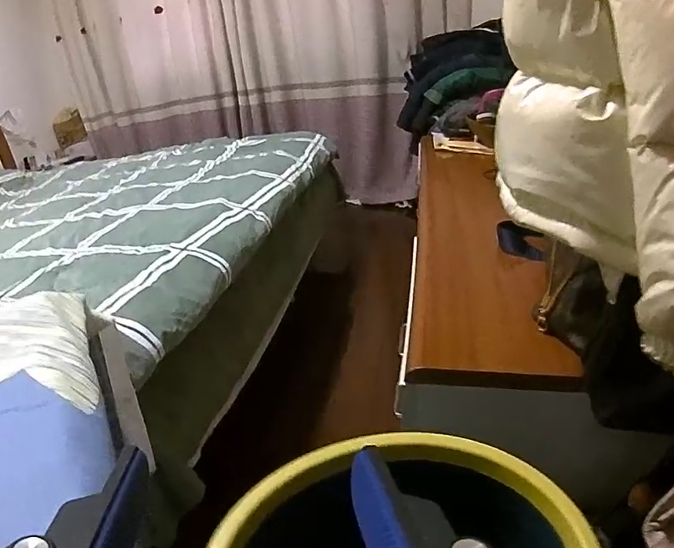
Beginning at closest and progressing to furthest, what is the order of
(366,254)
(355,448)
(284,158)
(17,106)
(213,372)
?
(355,448) → (213,372) → (284,158) → (366,254) → (17,106)

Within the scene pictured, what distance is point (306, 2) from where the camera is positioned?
2566mm

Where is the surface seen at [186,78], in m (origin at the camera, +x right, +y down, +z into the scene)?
(-0.923, -1.309, 2.861)

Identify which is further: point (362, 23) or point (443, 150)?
point (362, 23)

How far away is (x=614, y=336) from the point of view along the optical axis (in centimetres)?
34.7

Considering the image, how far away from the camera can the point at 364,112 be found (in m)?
2.750

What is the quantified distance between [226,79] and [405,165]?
122.5 centimetres

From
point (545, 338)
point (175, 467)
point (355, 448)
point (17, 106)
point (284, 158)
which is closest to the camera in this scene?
point (355, 448)

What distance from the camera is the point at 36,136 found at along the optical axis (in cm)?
290.4

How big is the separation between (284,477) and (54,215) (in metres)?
1.593

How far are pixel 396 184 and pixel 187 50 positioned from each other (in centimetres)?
157.1

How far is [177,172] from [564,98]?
1.670 meters

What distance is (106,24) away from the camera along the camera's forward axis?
9.004ft

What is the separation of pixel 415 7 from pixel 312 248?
1.791 m

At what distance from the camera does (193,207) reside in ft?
4.204

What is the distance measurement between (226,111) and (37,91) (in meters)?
1.484

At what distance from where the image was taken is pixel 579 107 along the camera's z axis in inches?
10.39

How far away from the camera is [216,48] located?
275.5 cm

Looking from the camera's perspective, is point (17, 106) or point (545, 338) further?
point (17, 106)

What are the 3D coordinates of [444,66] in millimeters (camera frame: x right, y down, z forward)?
(550, -1004, 2145)

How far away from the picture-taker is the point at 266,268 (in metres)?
1.295

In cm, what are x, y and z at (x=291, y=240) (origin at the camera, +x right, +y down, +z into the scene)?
(-14.1, -10.8, 152.9)

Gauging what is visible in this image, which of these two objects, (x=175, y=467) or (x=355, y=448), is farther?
(x=175, y=467)
